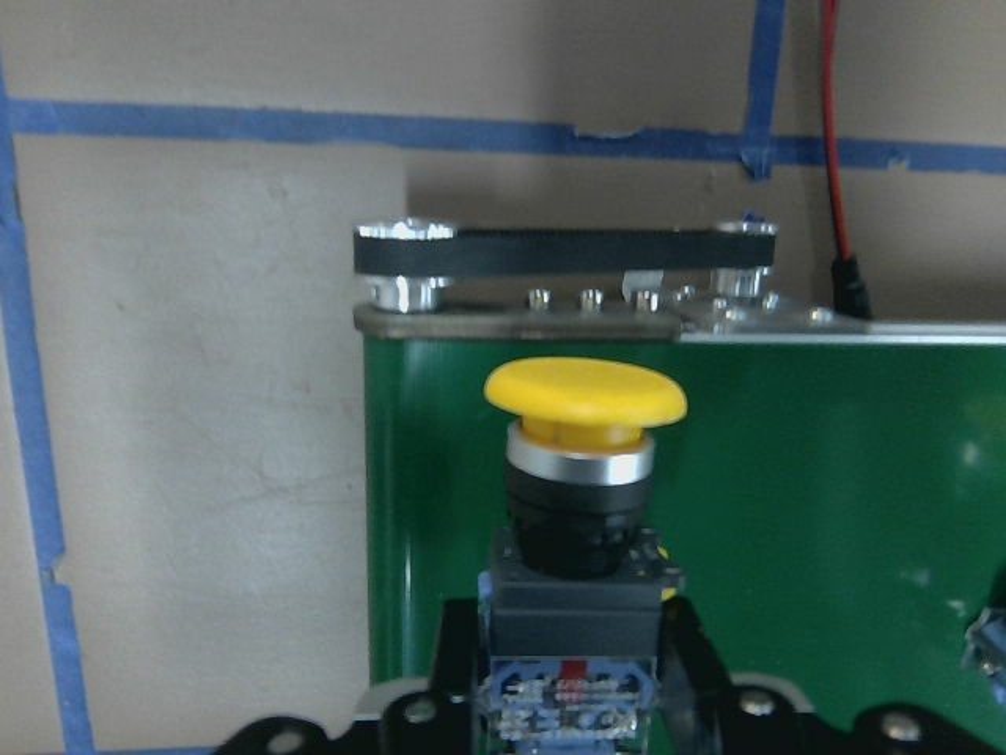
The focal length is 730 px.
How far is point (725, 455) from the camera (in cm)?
19.6
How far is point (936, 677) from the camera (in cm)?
22.7
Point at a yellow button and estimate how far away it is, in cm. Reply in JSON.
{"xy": [574, 401], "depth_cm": 13.9}
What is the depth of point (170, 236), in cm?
23.0
